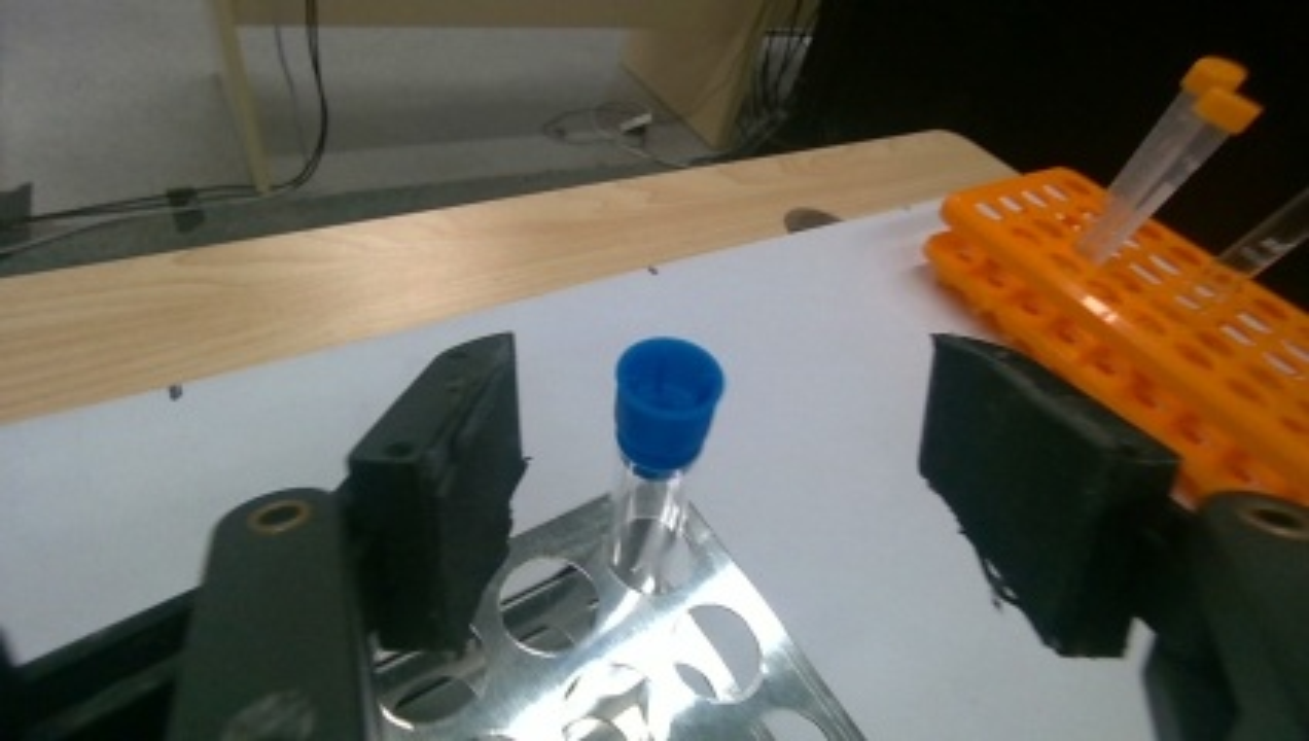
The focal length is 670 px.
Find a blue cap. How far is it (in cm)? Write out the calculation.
Position in the image: (671, 375)
Opposite edges: (639, 466), (683, 341)
Size in the image = √((683 − 639)² + (466 − 341)²) = 133 px
Physical size ≈ 2.1 cm
Depth = focal length × physical size ÷ size in the image = 670 × 2.1 ÷ 133 = 10.6 cm
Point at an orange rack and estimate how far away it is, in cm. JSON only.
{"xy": [1196, 365], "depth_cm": 28.6}
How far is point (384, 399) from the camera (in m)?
0.241
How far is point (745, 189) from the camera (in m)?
0.440
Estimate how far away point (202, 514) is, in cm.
19.7
